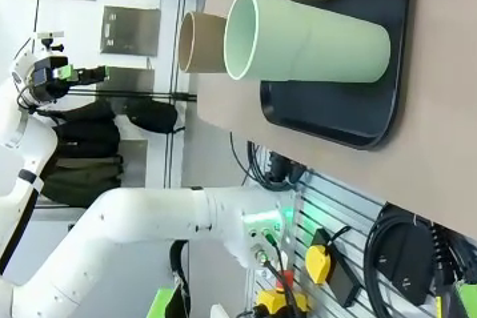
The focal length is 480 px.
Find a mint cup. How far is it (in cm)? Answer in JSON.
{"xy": [279, 40], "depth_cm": 42.7}
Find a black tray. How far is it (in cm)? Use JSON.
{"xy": [352, 115], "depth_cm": 56.2}
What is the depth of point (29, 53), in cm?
88.3
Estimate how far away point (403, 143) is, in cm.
48.3
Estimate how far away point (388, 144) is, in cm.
50.6
